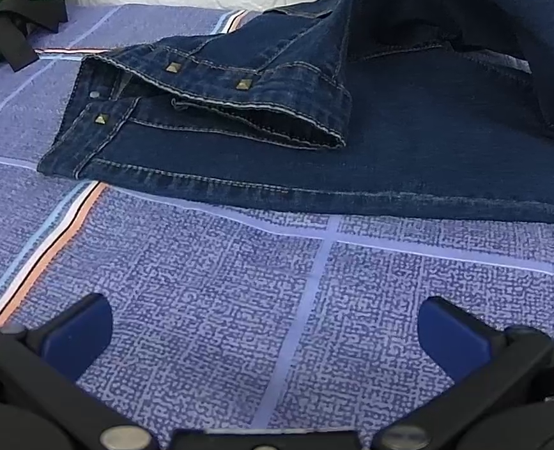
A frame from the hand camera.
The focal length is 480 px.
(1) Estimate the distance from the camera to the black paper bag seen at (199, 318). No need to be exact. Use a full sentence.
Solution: I can't answer that: there isn't a black paper bag in the photo.
(2) At which pixel can you see a bed, and how far away, in centimeters?
Solution: (219, 274), 26 cm
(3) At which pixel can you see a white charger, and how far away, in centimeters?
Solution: I can't tell, because I don't see any white charger.
(4) Estimate, in the real 3D scene, the distance from pixel (239, 299) to the dark denim jeans seen at (404, 122). No need to be exact. Use a full sentence.
Solution: The distance from pixel (239, 299) to the dark denim jeans seen at (404, 122) is 18 cm.
